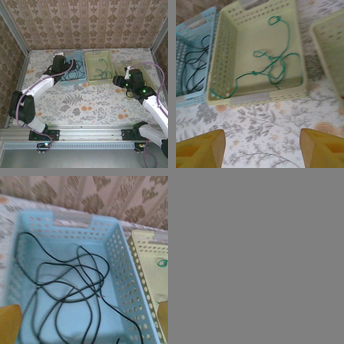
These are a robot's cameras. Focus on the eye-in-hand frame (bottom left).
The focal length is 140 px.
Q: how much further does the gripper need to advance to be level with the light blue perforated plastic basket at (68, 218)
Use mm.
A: 216 millimeters.
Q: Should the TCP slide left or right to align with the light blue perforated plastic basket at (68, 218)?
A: Left.
